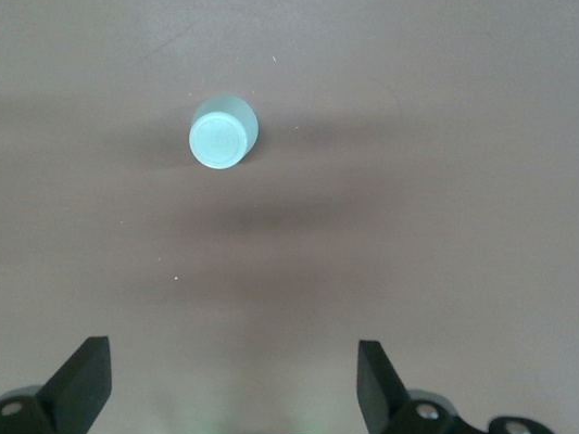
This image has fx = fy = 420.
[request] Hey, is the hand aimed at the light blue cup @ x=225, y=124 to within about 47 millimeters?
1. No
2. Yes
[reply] 1.
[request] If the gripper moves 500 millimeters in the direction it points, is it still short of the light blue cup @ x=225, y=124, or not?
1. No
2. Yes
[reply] 1.
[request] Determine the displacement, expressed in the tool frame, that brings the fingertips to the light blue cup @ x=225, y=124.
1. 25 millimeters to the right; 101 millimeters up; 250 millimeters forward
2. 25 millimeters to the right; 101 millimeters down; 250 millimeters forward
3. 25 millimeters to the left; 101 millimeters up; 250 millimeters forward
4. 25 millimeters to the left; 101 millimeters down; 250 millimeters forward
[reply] 3.
